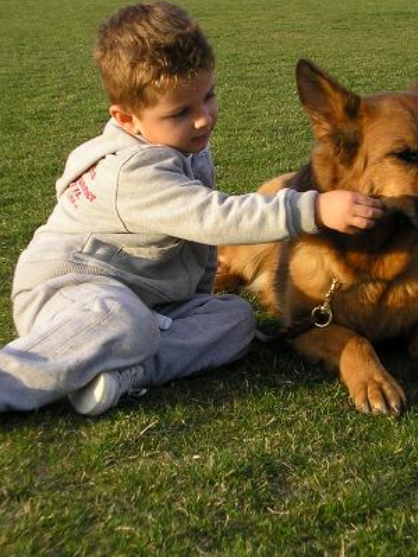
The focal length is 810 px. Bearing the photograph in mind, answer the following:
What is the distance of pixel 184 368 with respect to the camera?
3565 mm

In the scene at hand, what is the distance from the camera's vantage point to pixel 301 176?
4.01m

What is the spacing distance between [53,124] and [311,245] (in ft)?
22.8

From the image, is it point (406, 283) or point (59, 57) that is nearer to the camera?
point (406, 283)

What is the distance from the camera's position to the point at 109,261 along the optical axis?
12.0 feet

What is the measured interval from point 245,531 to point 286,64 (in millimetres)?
12974

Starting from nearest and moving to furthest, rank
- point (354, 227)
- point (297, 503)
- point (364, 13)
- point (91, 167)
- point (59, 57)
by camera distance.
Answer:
point (297, 503) → point (354, 227) → point (91, 167) → point (59, 57) → point (364, 13)

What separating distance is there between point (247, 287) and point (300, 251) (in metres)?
1.10

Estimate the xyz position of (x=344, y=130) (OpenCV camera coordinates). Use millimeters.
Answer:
(596, -651, 3518)

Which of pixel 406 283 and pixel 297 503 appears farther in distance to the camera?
pixel 406 283

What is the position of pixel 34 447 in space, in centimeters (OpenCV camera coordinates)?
(-63, 61, 298)

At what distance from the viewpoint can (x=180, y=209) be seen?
3.40m

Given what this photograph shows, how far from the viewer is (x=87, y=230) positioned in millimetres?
3728

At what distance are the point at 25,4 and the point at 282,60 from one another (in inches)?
701

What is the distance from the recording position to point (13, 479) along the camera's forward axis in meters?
2.78

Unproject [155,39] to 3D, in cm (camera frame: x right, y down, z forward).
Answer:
(-24, -105, 351)

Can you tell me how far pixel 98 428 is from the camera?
122 inches

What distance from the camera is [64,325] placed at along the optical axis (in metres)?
3.25

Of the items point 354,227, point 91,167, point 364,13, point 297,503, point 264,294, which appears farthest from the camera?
point 364,13

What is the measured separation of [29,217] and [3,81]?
334 inches

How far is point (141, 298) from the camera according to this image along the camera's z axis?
377 cm

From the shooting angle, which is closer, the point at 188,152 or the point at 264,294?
the point at 188,152

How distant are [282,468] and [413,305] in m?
1.22
